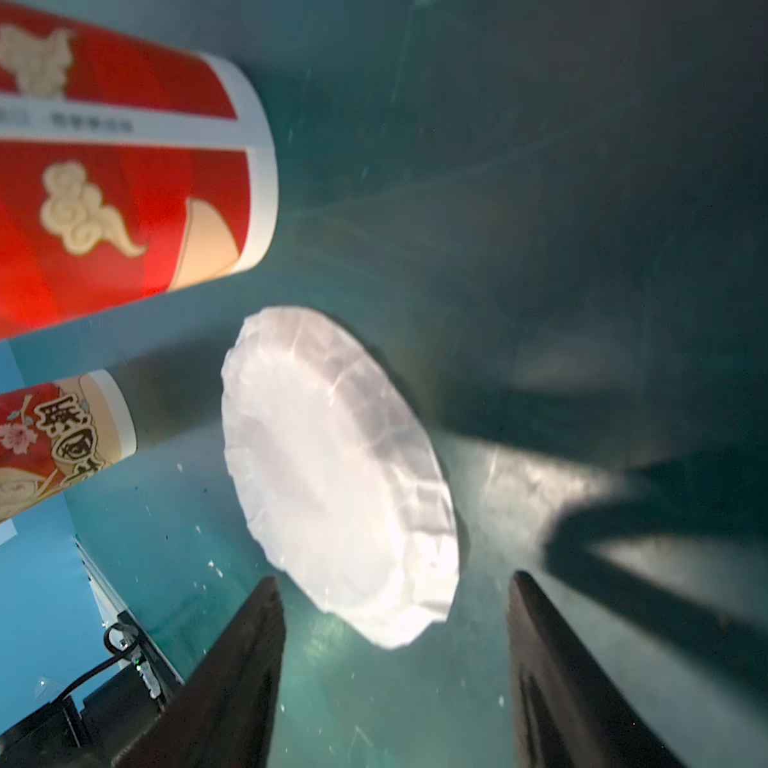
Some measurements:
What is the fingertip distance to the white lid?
About 1.8 inches.
